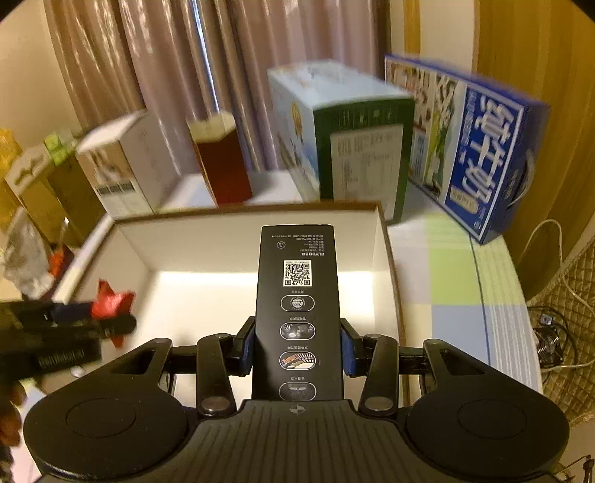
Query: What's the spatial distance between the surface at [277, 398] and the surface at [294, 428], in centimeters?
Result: 5.9
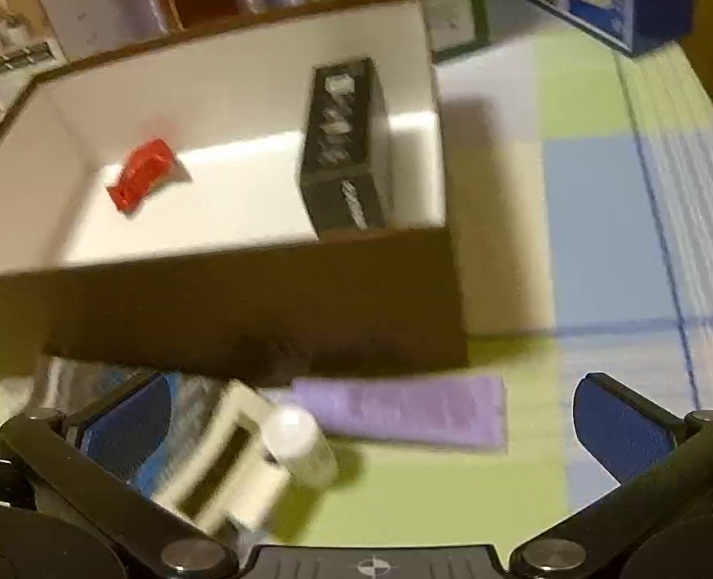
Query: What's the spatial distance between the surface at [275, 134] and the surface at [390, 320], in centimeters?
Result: 26.6
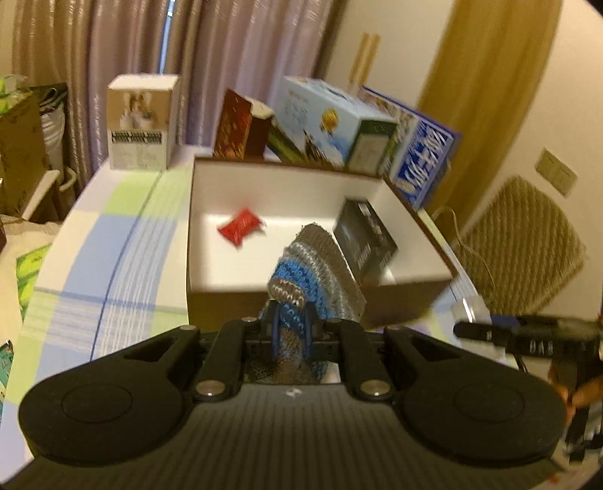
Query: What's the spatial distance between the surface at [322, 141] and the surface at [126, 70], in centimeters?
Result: 120.0
